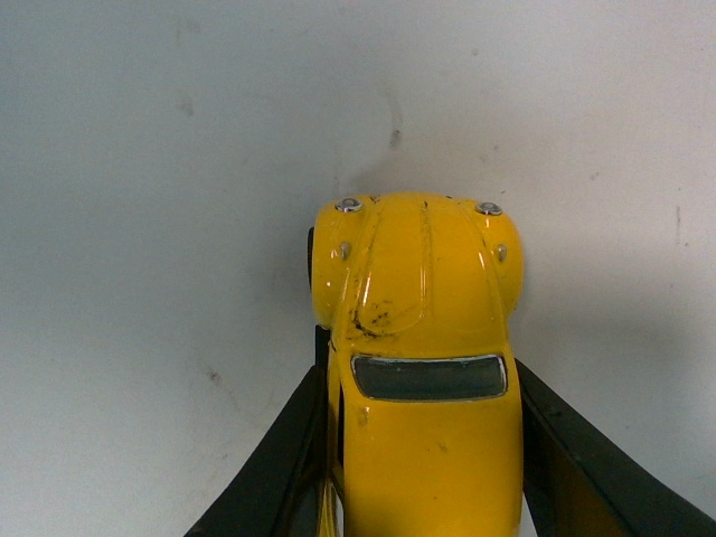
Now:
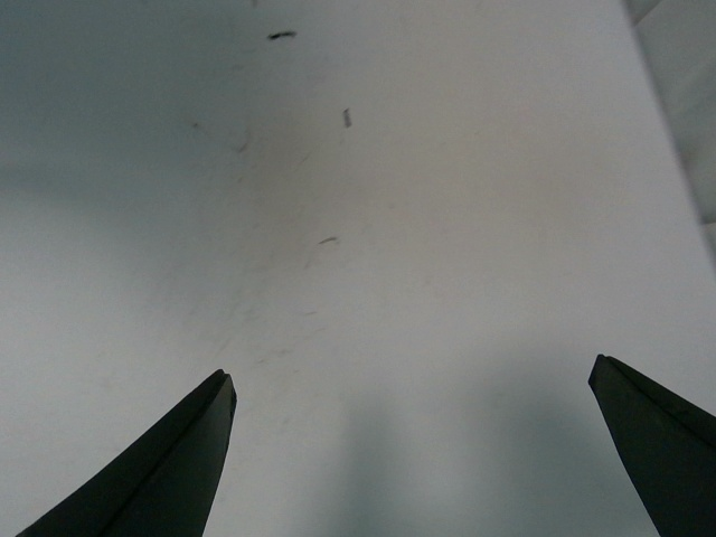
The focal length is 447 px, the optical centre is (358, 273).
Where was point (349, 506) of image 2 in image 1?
out of view
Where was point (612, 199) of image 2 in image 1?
out of view
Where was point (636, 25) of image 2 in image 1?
out of view
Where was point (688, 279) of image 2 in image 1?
out of view
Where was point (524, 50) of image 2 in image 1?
out of view
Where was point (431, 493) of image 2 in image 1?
out of view
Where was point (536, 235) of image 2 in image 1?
out of view
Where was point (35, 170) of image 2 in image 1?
out of view
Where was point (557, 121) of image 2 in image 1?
out of view
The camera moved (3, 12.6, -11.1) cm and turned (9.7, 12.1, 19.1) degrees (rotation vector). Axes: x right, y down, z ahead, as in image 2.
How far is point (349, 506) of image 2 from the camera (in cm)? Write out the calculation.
Same point in image 1: out of view, so can't triangulate
Estimated depth ≈ 20.5 cm
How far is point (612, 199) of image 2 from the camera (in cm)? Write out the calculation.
Same point in image 1: out of view, so can't triangulate
Estimated depth ≈ 28.6 cm
